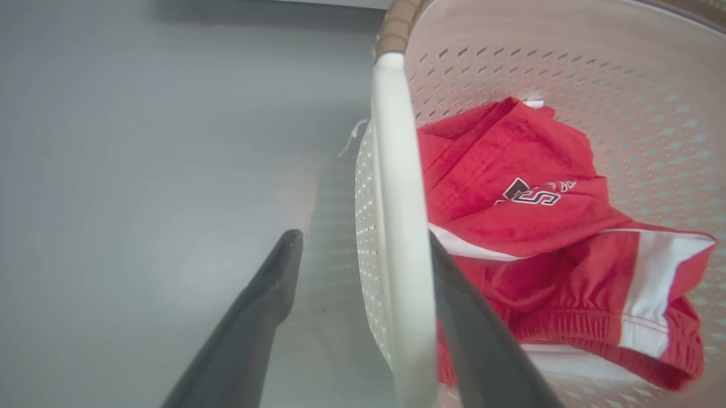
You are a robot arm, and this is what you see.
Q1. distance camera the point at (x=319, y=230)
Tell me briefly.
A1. It's about 9 inches away.

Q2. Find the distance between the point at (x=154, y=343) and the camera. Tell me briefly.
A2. It's about 8 inches away.

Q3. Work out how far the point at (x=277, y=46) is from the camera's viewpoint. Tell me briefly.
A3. I'd say 10 inches.

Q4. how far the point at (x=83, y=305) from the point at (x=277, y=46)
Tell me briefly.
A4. 10 inches or so.

